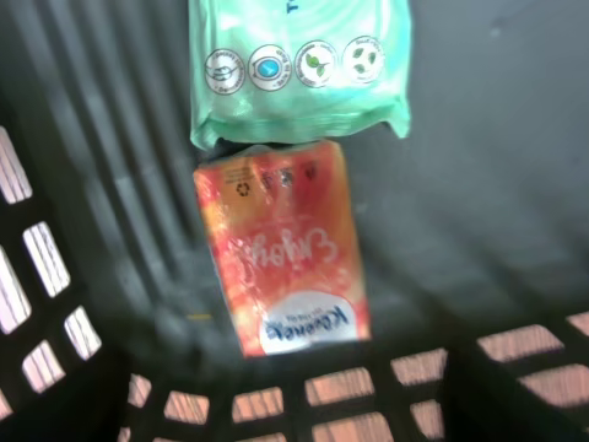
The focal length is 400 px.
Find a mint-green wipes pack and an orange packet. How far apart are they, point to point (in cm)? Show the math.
Mint-green wipes pack: pixel (301, 60), depth ≈ 13.1 cm
Orange packet: pixel (274, 194), depth ≈ 13.3 cm
Difference across the image ≈ 4.5 cm
Depth difference = 13.3 − 13.1 = 0.2 cm
Total distance = √(difference across the image² + depth difference²) = √(4.5² + 0.2²) = 4.5 cm
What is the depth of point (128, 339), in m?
0.174
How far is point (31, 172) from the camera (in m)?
0.150
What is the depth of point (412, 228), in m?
0.167
